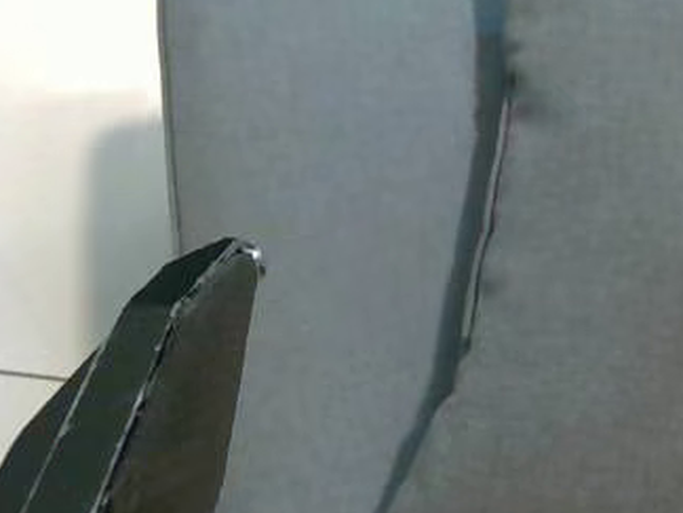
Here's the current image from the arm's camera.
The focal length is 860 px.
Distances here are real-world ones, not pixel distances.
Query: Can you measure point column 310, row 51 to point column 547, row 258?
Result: It's about 0.217 metres.
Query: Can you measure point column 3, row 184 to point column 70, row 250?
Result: It's about 0.099 metres.
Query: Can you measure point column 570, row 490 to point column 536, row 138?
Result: It's about 0.181 metres.
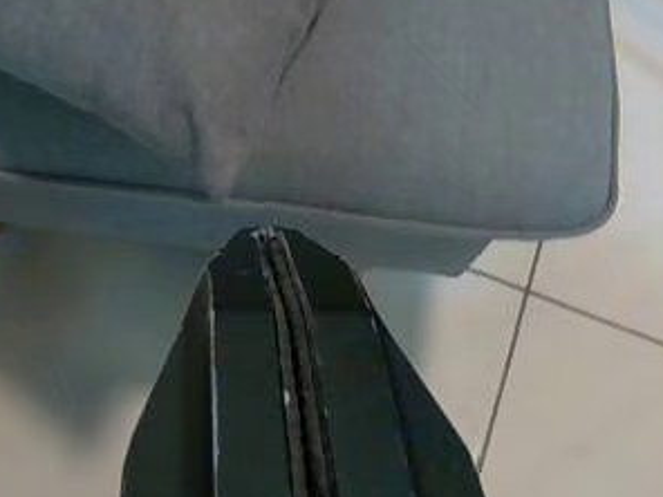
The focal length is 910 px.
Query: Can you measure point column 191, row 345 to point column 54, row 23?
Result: It's about 0.327 metres.
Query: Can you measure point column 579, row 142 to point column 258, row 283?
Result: It's about 0.407 metres.
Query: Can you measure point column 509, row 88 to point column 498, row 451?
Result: It's about 0.363 metres.
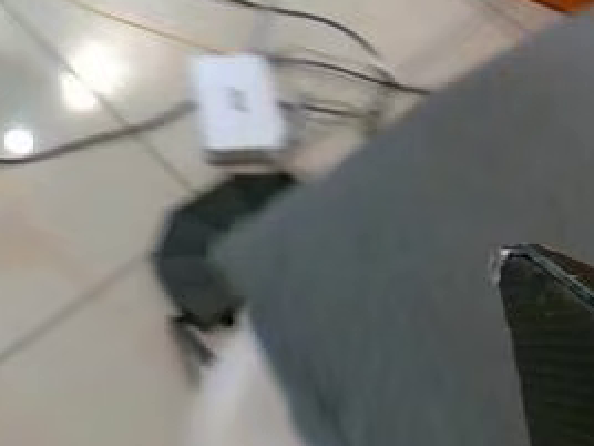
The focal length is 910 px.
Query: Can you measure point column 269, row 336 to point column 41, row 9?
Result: It's about 0.737 metres.
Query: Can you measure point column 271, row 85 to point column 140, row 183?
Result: It's about 0.192 metres.
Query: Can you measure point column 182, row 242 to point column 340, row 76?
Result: It's about 0.320 metres.
